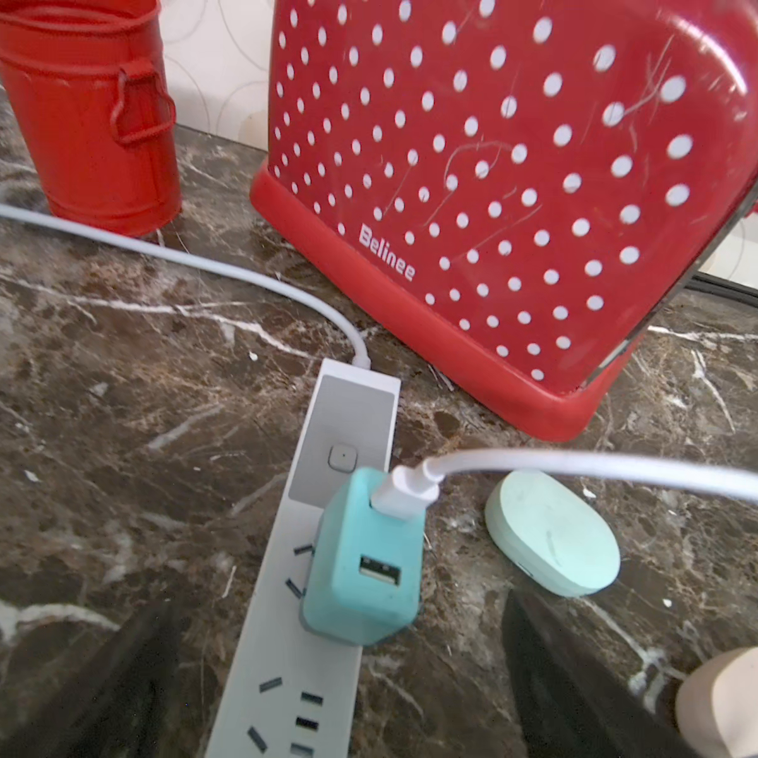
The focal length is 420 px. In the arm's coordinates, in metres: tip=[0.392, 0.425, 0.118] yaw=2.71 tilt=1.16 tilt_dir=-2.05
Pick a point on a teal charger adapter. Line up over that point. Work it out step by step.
Teal charger adapter: pixel (360, 601)
Going straight down, the gripper lands at: (318, 666)
Offset right in the image ≈ 0.008 m
Offset up in the image ≈ 0.008 m
Image right, in the arm's axes = (cos(yaw), sin(yaw)) = (cos(2.71), sin(2.71)) = (-0.908, 0.418)
Image up, in the arm's axes = (-sin(yaw), cos(yaw)) = (-0.418, -0.908)
Move = offset right × image right + offset up × image up = 0.008 × (-0.908, 0.418) + 0.008 × (-0.418, -0.908) = (-0.011, -0.004) m
Goal = tip + move = (0.392, 0.425) + (-0.011, -0.004) = (0.381, 0.421) m
Length of the move = √((-0.011)² + (-0.004)²) = 0.012 m
Lined up before the move (within 0.02 m)? 0.012 < 0.02, so yes
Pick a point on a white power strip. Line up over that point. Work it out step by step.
White power strip: pixel (293, 674)
Going straight down, the gripper lands at: (318, 666)
Offset right in the image ≈ -0.009 m
Offset up in the image ≈ -0.003 m
Image right, in the arm's axes = (cos(yaw), sin(yaw)) = (cos(2.71), sin(2.71)) = (-0.908, 0.418)
Image up, in the arm's axes = (-sin(yaw), cos(yaw)) = (-0.418, -0.908)
Move = offset right × image right + offset up × image up = -0.009 × (-0.908, 0.418) + (-0.003) × (-0.418, -0.908) = (0.009, -0.001) m
Goal = tip + move = (0.392, 0.425) + (0.009, -0.001) = (0.401, 0.424) m
Length of the move = √(0.009² + (-0.001)²) = 0.009 m
Lined up before the move (within 0.02 m)? 0.009 < 0.02, so yes
